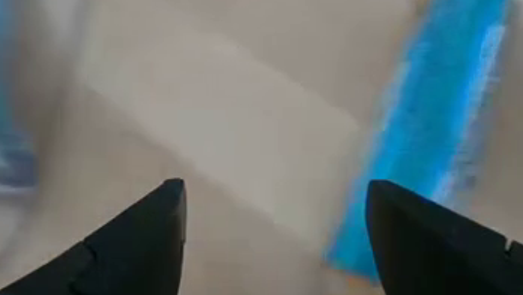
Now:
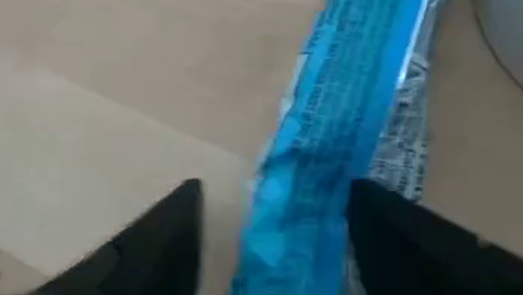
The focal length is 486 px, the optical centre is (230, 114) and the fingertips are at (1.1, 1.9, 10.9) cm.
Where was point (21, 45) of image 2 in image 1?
[202, 16]
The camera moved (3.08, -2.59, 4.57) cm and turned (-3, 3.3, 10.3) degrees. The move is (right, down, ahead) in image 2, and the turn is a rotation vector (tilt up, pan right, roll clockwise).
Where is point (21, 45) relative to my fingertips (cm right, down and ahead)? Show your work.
In image 1: (202, 16)
Lens distortion: small
With the camera's turn undone = (202, 16) rotated by (3, -3.3, -10.3) degrees = (154, -2)
Parallax in x = 154 - 21 = 133 px
Pixels from centre = 154 - 230 = -76 px
Depth = (focal length × move right - pixels from centre × move ahead) / parallax = (486 × 3.08 - (-76) × 4.57) / 133 = (1496.88 - (-347.32)) / 133 = 1844.2 / 133 = 13.9 cm
Right of the camera = (x - centre x) × depth / focal length = (21 - 230) × 13.9 / 486 = -6.0 cm
Down from the camera = (y - centre y) × depth / focal length = (45 - 114) × 13.9 / 486 = -2.0 cm
Offset = (right, down, depth) - fingertips = (-6.0, -2.0, 13.9) - (1.1, 1.9, 10.9) = (-7.1, -3.9, 3.0) cm
Between the fingers? no
